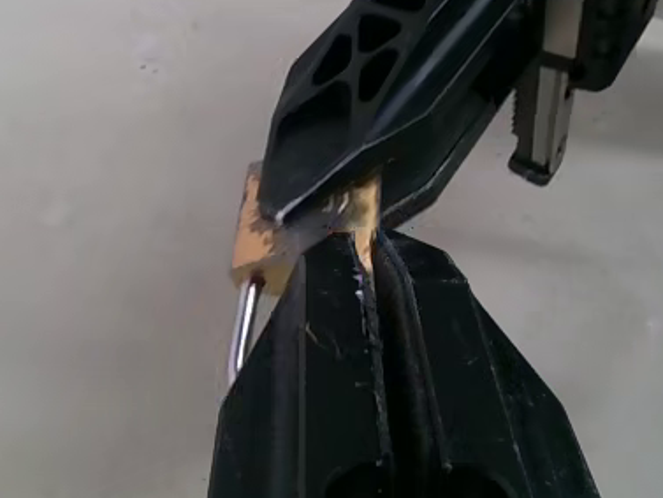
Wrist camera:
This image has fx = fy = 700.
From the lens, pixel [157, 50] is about 26 cm away.
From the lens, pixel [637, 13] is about 13 cm away.
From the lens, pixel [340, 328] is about 7 cm away.
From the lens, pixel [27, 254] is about 19 cm away.
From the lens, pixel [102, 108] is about 23 cm away.
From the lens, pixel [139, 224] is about 21 cm away.
